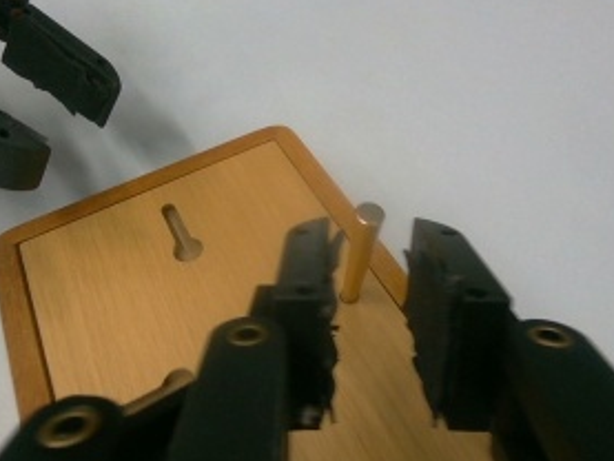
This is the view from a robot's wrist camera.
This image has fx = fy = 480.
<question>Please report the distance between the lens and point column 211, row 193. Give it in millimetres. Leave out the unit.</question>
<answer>179</answer>
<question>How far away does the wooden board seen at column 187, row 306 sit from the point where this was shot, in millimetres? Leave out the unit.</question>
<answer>152</answer>
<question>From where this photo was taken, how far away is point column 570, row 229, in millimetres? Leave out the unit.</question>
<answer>187</answer>
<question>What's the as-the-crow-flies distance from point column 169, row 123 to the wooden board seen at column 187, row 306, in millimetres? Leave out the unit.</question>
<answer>114</answer>
